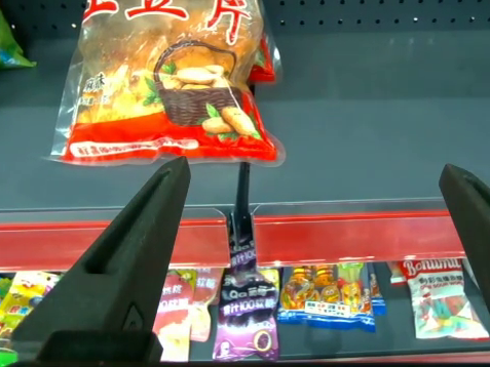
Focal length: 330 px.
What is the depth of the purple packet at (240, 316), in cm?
61.1
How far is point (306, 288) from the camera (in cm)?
58.8
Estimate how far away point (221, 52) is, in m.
0.26
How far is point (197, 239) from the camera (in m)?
0.24
